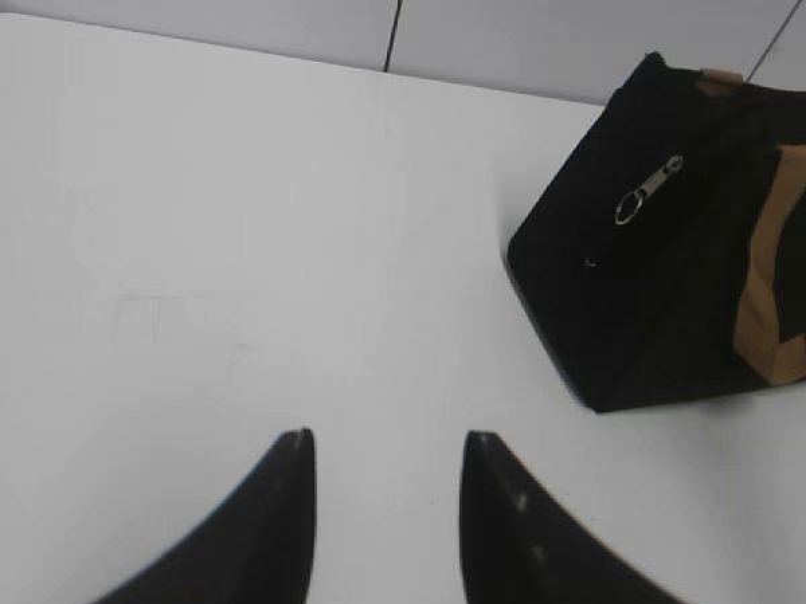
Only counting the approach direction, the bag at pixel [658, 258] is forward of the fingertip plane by 25.3 centimeters.
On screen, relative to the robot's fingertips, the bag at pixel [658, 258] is higher.
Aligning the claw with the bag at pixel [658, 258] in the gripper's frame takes 15.1 centimeters right and 3.3 centimeters down.
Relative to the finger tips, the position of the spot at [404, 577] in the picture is lower.
